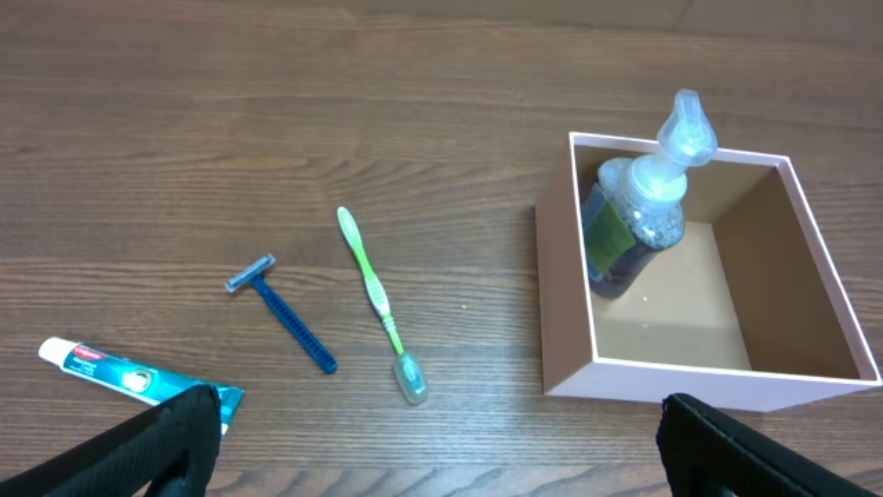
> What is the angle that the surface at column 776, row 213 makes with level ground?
89°
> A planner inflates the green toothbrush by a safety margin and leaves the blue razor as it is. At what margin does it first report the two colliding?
42mm
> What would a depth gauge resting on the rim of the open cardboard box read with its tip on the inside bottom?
99mm
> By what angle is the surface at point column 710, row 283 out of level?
0°
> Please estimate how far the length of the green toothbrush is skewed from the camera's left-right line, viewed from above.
65°
